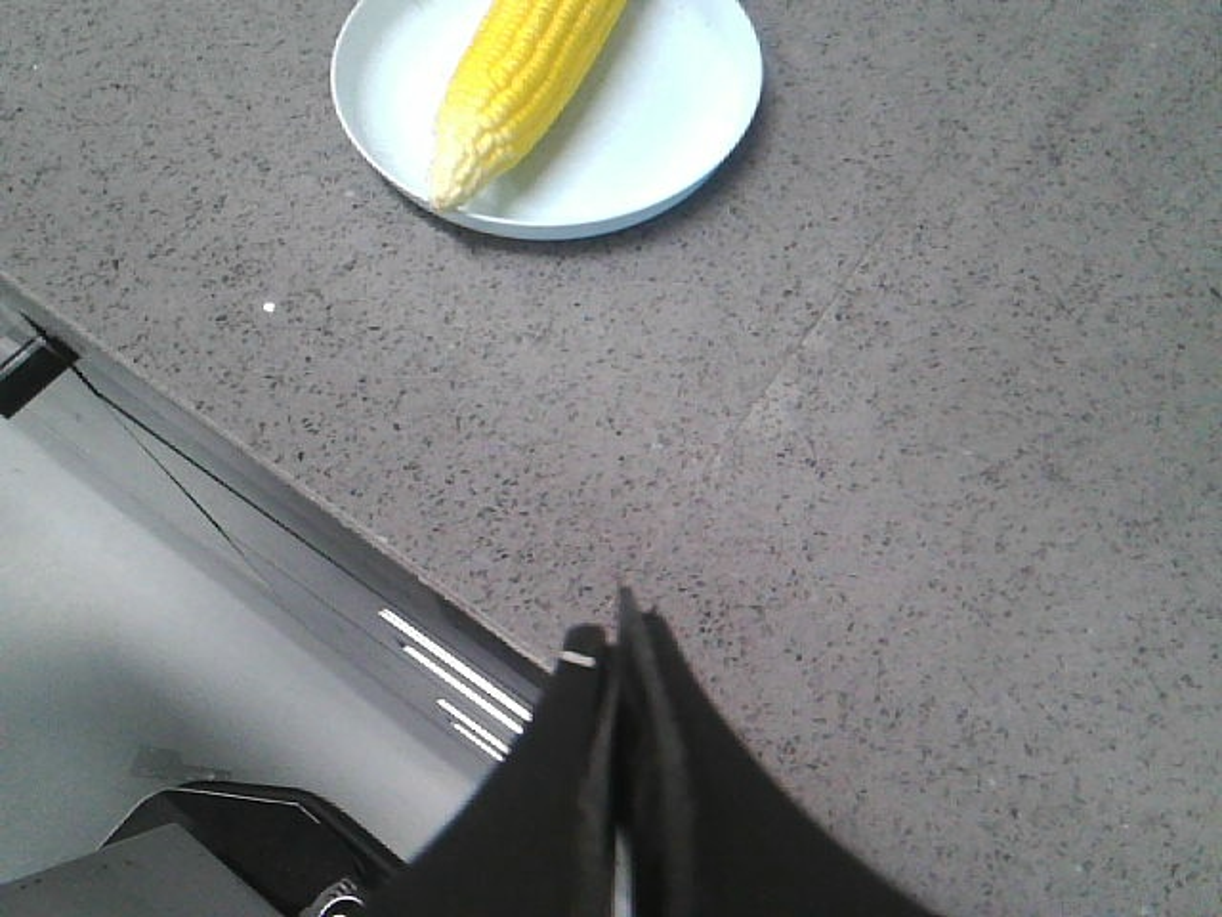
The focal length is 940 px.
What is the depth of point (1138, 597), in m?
0.318
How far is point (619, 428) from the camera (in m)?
0.345
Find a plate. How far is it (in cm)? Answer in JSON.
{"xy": [663, 106], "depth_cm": 42.1}
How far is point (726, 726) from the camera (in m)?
0.088
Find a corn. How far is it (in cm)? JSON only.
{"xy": [531, 52], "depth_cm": 37.3}
